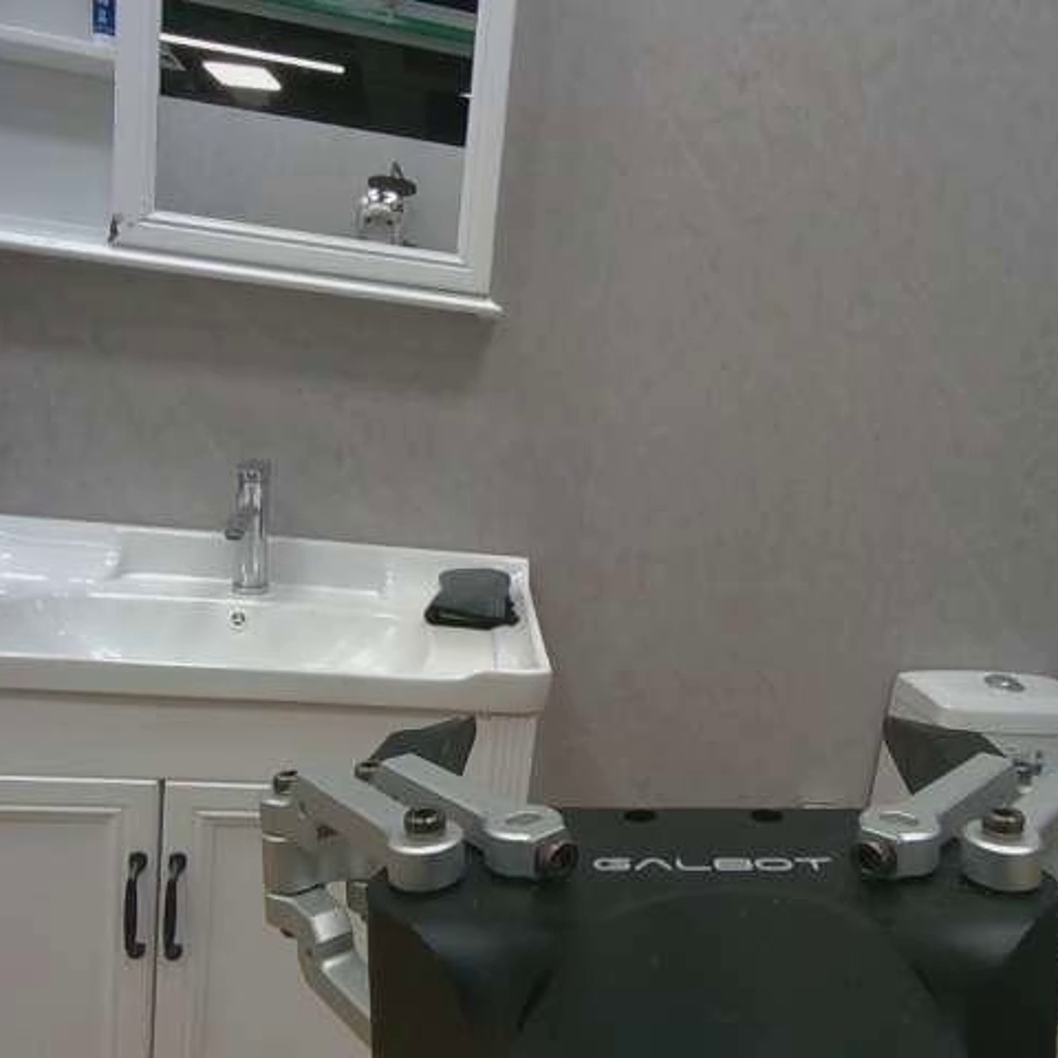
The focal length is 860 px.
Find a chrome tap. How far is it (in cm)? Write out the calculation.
Location: (245, 527)
Edge pixels: (246, 594), (249, 459)
Apparent size = √((249 - 246)² + (594 - 459)²) = 135 px
Real size ≈ 19.1 cm
Distance = focal length × real size / apparent size = 860 × 19.1 / 135 = 121.7 cm
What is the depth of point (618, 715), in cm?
142.0
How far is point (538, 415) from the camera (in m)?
1.306
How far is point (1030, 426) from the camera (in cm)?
145.6
